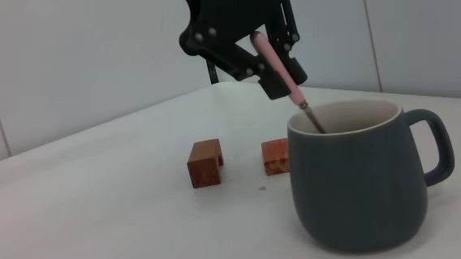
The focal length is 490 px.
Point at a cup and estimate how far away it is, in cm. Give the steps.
Location: (360, 183)
Endpoints: (368, 100), (377, 249)
Size in pixels = sqrt((377 - 368)**2 + (249 - 100)**2) = 149 px
Actual size ~ 10.7 cm
Distance from the camera = focal length * actual size / size in pixels = 490 * 10.7 / 149 = 35.2 cm
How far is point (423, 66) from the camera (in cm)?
62.8
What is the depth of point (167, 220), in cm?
45.4
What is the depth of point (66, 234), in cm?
47.5
